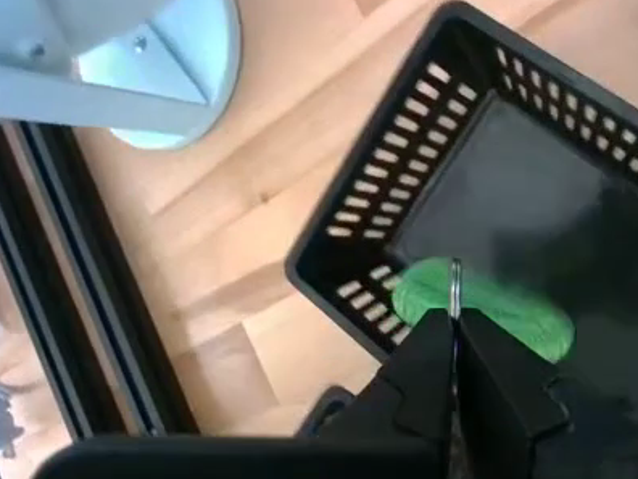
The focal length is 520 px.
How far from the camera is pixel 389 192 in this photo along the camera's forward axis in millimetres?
207

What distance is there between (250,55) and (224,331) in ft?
0.468

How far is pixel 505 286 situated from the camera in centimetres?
20.6

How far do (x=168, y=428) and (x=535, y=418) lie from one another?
0.878 feet

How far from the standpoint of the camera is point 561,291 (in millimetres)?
195

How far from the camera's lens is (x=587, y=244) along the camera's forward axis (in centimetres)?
18.9

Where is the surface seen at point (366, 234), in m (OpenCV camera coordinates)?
(0.020, -0.002, 0.215)

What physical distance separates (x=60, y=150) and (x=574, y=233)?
284mm

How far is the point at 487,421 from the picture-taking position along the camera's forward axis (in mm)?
74

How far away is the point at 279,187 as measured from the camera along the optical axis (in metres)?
0.263

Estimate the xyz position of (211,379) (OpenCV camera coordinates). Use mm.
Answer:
(-57, 77, 297)

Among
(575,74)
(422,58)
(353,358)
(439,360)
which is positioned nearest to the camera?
(439,360)

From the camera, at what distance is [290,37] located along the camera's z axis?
9.94 inches

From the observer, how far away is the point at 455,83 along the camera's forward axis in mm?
185

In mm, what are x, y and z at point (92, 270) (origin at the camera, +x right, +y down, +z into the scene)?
(-123, 17, 310)

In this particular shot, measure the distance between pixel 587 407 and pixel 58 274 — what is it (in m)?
0.338

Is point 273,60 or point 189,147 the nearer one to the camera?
point 273,60

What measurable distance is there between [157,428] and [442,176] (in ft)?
0.667

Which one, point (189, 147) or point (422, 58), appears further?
point (189, 147)

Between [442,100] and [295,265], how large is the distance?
0.081m

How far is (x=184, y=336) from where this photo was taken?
30.4cm

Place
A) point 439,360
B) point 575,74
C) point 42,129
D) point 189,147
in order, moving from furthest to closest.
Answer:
point 42,129
point 189,147
point 575,74
point 439,360

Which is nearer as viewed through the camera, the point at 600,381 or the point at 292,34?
the point at 600,381
